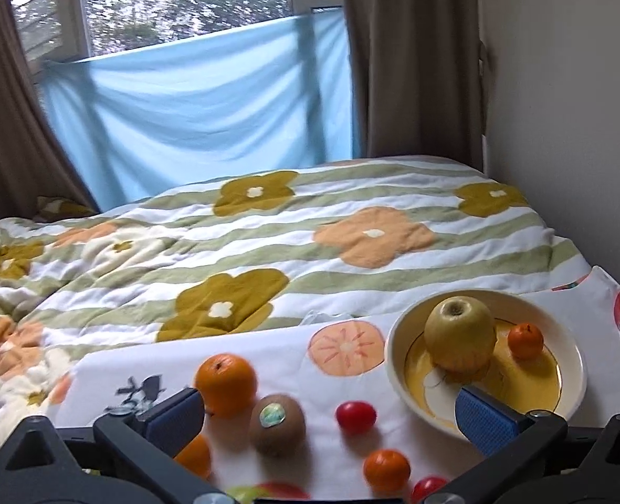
<question>Point to a red tomato, then give the depth in millimeters. Answer "null" if you can't see it.</question>
<answer>(355, 417), 307 millimeters</answer>
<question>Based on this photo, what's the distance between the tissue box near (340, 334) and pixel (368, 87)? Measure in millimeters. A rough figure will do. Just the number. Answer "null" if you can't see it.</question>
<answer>null</answer>
<question>Not the pixel distance, the real one: how far is the cream bowl near (572, 358) from pixel (315, 241)? Measure in millimeters. A rough figure will do. Just the number. Answer "null" if you can't see it.</question>
<answer>701</answer>
<question>distance camera the small mandarin near (525, 341)
Measure in millimeters. A rough figure will do. Just the number. Answer "null" if you can't see it.</question>
<answer>339</answer>
